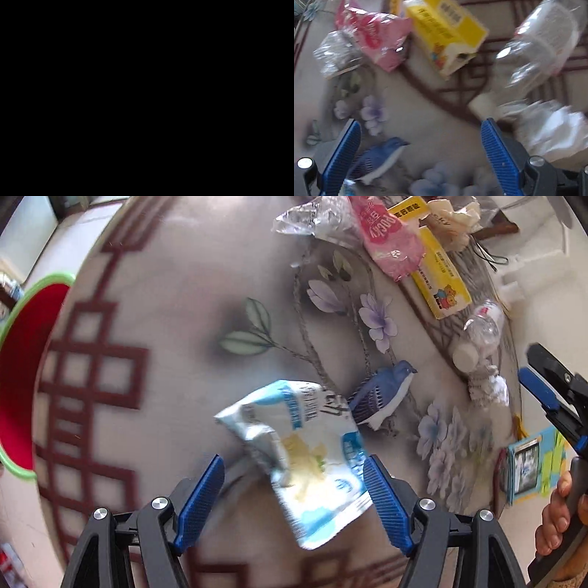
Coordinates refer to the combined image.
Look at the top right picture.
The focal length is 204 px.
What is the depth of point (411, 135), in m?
0.22
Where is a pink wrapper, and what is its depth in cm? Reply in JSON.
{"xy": [374, 33], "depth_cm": 26.6}
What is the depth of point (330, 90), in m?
0.28
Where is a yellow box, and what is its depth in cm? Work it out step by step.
Pixel: (446, 27)
Endpoints: (420, 42), (468, 12)
Size in pixels = sqrt((468 - 420)^2 + (42 - 12)^2) = 57 px
True size: about 6.6 cm
Depth = focal length * true size / size in pixels = 204 * 6.6 / 57 = 23.6 cm
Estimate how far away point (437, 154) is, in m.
0.20
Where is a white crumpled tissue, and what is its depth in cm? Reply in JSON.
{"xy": [555, 129], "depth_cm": 13.4}
